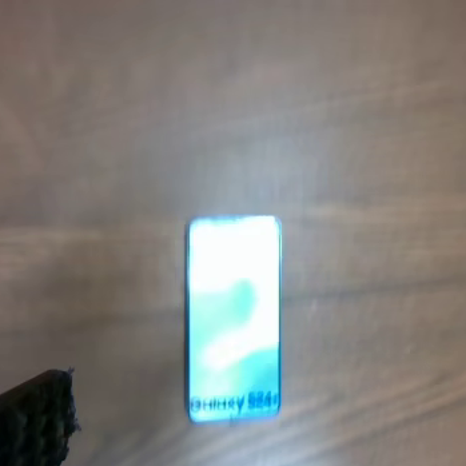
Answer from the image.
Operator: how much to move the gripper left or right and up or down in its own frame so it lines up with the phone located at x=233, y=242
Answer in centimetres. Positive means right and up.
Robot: [-4.0, -8.3]
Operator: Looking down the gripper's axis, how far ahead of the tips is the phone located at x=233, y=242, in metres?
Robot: 0.243
